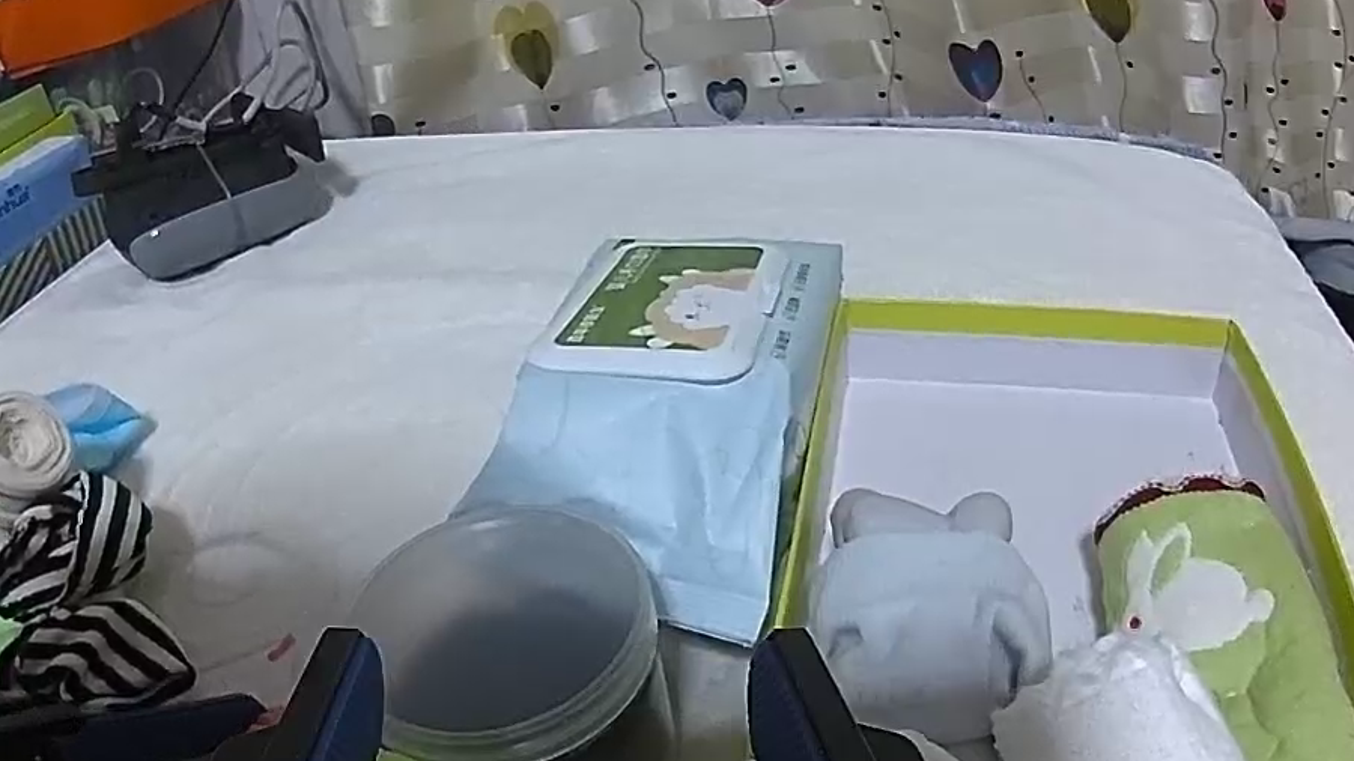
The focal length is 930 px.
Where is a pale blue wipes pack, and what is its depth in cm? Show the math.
Position in the image: (670, 433)
Opposite edges: (515, 386), (801, 449)
Apparent size = √((801 - 515)² + (449 - 386)²) = 293 px
Real size ≈ 7.7 cm
Depth = focal length · real size / apparent size = 930 · 7.7 / 293 = 24.4 cm
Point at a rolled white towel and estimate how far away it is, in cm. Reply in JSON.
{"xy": [1121, 749], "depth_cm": 13.6}
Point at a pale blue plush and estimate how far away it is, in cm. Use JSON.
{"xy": [925, 599], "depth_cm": 19.0}
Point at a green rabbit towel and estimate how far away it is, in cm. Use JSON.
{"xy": [1241, 644], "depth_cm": 16.4}
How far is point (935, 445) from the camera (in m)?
0.291
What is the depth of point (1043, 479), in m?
0.269
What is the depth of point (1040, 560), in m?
0.244
